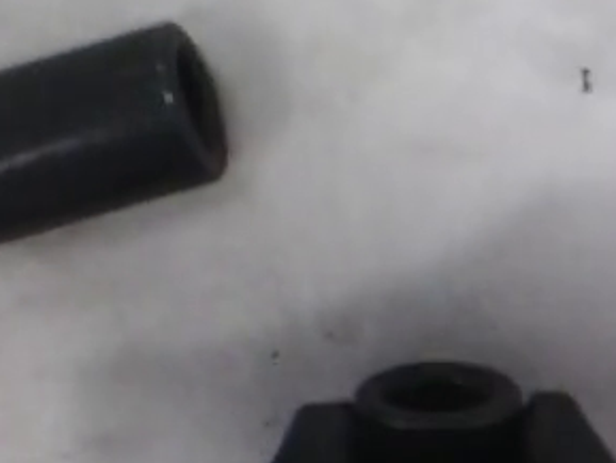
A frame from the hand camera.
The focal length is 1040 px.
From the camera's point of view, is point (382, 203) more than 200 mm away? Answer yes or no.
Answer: no
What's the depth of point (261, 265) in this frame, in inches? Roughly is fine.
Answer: 5 in
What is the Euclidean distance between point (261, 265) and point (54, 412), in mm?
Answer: 30 mm
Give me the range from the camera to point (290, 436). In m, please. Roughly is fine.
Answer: 0.11 m
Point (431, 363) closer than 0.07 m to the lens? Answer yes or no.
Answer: no
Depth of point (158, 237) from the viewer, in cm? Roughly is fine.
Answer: 12 cm
